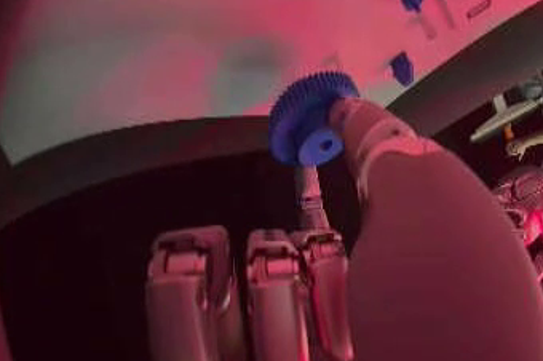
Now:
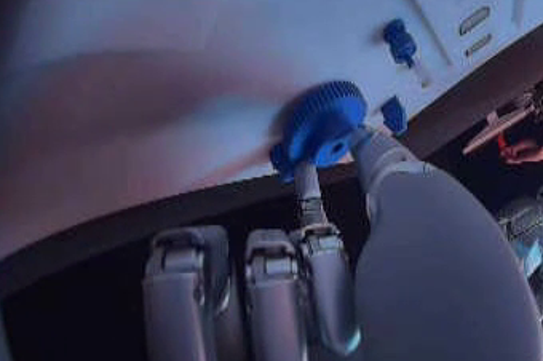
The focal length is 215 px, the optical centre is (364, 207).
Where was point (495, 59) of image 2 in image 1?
[498, 30]
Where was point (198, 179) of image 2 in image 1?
[224, 106]
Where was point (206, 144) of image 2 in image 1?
[239, 66]
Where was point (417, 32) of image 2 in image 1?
out of view
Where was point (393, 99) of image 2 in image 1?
[402, 54]
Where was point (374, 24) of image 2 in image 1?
out of view
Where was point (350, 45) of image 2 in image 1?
out of view
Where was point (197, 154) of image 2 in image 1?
[229, 75]
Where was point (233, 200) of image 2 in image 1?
[250, 144]
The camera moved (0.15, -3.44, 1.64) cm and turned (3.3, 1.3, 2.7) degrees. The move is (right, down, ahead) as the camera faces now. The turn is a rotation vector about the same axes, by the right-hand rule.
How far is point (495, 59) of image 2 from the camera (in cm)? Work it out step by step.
Match in image 1: (498, 30)
Lens distortion: too large to triangulate
Estimated depth ≈ 19.7 cm
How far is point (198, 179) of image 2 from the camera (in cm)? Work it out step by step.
Match in image 1: (224, 106)
Lens distortion: too large to triangulate
Estimated depth ≈ 12.5 cm
